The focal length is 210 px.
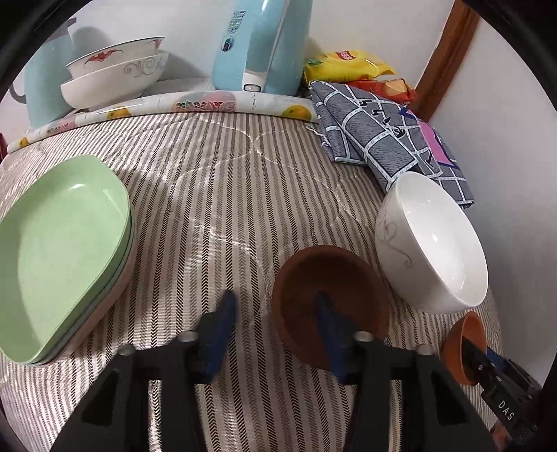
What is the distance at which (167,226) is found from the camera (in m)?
0.138

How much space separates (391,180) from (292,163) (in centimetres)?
9.9

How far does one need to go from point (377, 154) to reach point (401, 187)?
52mm

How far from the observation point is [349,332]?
0.257ft

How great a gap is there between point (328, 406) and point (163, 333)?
107mm

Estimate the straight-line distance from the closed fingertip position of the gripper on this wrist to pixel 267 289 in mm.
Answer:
7

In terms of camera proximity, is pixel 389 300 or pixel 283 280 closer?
pixel 283 280

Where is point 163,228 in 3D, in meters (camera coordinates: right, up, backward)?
(-0.079, 0.010, -0.137)

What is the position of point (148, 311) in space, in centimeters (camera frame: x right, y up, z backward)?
(-7.6, -4.2, -10.7)

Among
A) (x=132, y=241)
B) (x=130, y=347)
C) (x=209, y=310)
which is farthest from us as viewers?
(x=209, y=310)

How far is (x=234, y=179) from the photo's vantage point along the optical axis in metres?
0.175

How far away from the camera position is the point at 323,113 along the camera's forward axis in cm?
21.9

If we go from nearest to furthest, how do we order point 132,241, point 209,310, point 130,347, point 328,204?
point 130,347 → point 132,241 → point 209,310 → point 328,204

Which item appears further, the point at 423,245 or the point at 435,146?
the point at 435,146

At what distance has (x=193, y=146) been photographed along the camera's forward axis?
19.0cm

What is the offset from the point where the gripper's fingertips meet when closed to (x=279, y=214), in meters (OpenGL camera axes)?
(0.003, 0.056, -0.035)

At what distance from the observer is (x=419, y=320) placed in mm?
142

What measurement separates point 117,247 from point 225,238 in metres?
0.076

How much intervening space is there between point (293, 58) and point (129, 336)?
0.359 meters

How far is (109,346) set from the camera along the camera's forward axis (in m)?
0.088

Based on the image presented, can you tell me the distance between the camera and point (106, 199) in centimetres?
9.2

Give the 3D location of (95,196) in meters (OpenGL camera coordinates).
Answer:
(-0.107, 0.027, -0.092)

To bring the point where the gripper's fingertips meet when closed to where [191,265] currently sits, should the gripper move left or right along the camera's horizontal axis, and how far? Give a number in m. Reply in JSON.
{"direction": "left", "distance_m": 0.053}

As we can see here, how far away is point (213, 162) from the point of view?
7.19 inches

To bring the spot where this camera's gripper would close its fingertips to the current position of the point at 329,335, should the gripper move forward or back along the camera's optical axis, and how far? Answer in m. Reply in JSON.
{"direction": "back", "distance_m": 0.048}

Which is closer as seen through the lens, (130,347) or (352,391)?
(130,347)

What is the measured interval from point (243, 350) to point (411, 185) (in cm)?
17.7
